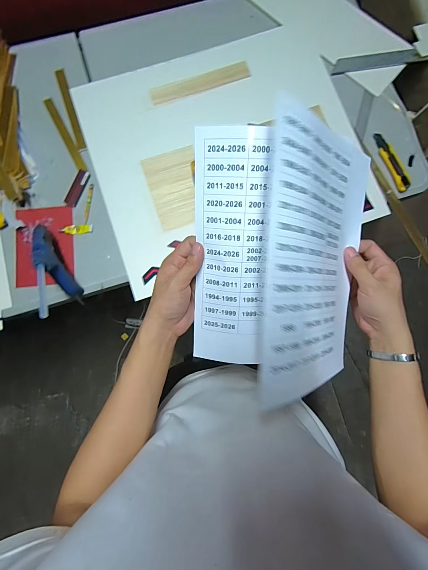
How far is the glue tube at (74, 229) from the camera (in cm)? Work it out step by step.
Edges: (60, 231), (92, 228)
Physical size ≈ 7.8 cm
Size in pixels = √((92 - 60)² + (231 - 228)²) = 32 px
Focal length ≈ 290 px
Distance from the camera = focal length · physical size / size in pixels = 290 · 7.8 / 32 = 70.7 cm
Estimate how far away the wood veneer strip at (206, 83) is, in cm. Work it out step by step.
Edges: (150, 98), (249, 69)
Physical size ≈ 27.2 cm
Size in pixels = √((249 - 150)² + (98 - 69)²) = 103 px
Distance from the camera = focal length · physical size / size in pixels = 290 · 27.2 / 103 = 76.6 cm
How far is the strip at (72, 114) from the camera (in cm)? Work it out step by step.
Edges: (58, 70), (83, 150)
Physical size ≈ 21.5 cm
Size in pixels = √((83 - 58)² + (150 - 70)²) = 84 px
Distance from the camera = focal length · physical size / size in pixels = 290 · 21.5 / 84 = 74.2 cm
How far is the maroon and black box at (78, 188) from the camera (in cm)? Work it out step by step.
Edges: (86, 170), (68, 206)
Physical size ≈ 9.8 cm
Size in pixels = √((86 - 68)² + (206 - 170)²) = 40 px
Distance from the camera = focal length · physical size / size in pixels = 290 · 9.8 / 40 = 71.0 cm
